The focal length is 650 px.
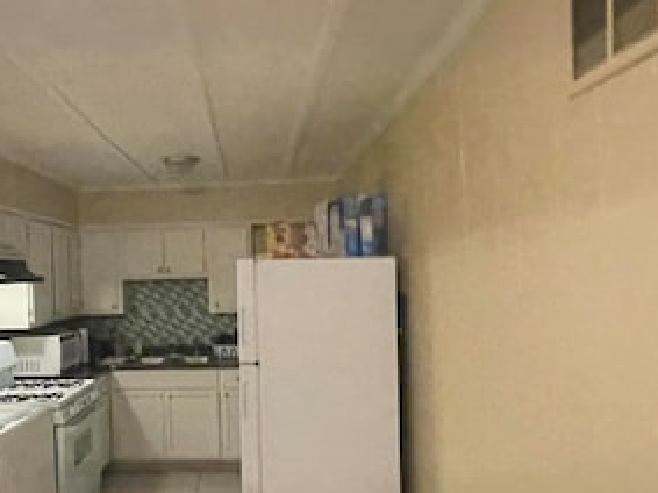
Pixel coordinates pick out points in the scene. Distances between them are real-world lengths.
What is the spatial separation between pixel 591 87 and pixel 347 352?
5.91 ft

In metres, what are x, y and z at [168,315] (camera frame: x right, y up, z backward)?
(-1.44, -0.61, -5.62)

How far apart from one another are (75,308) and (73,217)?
0.75m

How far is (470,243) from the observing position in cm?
225

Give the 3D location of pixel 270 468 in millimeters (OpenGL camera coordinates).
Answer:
(-279, -1022, -2946)

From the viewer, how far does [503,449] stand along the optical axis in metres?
2.00

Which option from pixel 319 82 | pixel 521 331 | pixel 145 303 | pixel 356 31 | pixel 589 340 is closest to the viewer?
pixel 589 340

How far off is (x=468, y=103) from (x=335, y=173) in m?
3.09

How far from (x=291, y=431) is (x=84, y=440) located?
1.57m

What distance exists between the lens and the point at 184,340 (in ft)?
18.5

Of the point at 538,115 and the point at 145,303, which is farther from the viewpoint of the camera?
the point at 145,303

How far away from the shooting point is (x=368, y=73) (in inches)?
107

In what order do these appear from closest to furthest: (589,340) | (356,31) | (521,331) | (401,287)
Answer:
1. (589,340)
2. (521,331)
3. (356,31)
4. (401,287)

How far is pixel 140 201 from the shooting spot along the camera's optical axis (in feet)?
17.6

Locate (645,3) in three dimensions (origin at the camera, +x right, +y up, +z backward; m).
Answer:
(0.52, 0.41, -1.28)

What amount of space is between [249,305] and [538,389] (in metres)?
1.50

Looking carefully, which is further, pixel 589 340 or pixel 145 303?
pixel 145 303

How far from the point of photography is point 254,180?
17.6 ft

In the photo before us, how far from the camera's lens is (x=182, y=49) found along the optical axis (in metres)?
2.22

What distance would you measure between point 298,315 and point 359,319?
0.27 metres

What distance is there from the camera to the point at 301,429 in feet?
9.76

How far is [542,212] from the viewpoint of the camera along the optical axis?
1697 mm

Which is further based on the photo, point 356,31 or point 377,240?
point 377,240
